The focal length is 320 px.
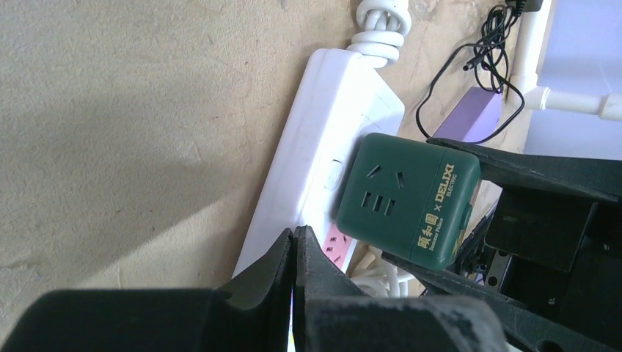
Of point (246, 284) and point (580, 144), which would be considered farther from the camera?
point (580, 144)

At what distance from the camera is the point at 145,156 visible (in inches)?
5.13

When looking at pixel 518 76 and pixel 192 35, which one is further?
pixel 518 76

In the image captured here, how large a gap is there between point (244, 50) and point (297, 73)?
0.117 ft

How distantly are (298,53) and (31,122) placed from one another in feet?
0.396

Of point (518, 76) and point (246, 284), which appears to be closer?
point (246, 284)

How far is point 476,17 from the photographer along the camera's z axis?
32.5 centimetres

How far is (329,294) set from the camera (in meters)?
0.078

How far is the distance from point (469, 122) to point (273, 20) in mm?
250

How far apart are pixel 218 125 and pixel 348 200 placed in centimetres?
7.4

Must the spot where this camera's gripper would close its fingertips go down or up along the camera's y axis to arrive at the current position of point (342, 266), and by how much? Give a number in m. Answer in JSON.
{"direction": "down", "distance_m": 0.029}

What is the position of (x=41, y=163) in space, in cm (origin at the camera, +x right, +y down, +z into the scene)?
(-9.4, -0.5, 10.7)

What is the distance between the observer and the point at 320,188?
15.4 centimetres

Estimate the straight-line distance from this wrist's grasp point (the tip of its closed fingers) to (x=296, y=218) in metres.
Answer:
0.006

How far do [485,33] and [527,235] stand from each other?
10.32 inches

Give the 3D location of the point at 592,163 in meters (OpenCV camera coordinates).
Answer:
(0.131, -0.007, 0.147)

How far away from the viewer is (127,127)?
0.123m

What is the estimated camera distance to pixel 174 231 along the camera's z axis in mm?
148

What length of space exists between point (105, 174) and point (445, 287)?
159 mm

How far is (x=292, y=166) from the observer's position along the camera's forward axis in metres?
0.154

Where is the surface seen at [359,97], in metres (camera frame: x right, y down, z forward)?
(0.022, -0.041, 0.159)

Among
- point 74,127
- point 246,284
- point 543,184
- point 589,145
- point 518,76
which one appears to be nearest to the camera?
point 246,284

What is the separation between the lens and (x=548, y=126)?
676mm

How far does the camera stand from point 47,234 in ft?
0.371

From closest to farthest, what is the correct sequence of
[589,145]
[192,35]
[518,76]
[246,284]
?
1. [246,284]
2. [192,35]
3. [518,76]
4. [589,145]

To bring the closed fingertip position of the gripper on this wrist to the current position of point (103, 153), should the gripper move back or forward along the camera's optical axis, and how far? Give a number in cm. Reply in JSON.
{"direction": "back", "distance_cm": 2.9}

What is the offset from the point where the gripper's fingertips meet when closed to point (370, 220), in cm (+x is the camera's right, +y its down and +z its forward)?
(3.4, -0.4, 0.5)
